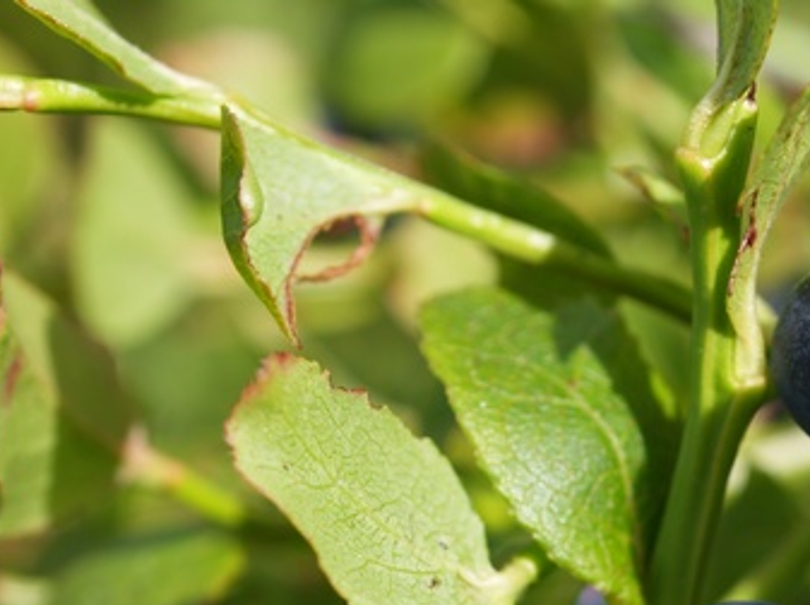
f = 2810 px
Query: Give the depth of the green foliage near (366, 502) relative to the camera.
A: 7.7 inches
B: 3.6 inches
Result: B
